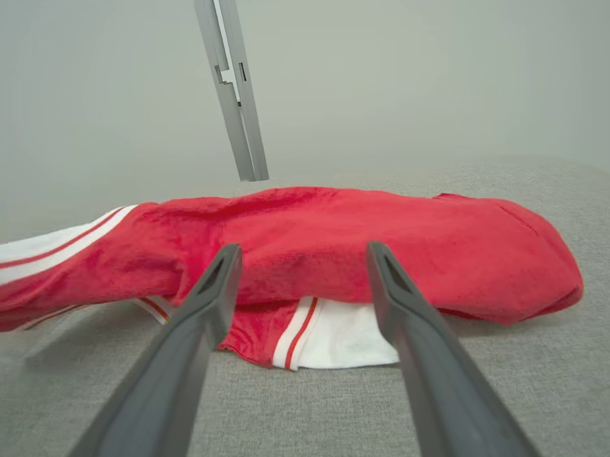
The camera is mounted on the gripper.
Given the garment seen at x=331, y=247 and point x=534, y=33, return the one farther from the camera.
It would be point x=534, y=33.

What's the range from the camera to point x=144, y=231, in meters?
0.221 meters.

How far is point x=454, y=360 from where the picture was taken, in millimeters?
Somewhere near 66 millimeters.

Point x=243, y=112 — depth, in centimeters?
69.5 centimeters or so.

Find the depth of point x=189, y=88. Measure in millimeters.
About 673 millimeters from the camera.

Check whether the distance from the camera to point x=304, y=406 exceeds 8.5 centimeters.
yes

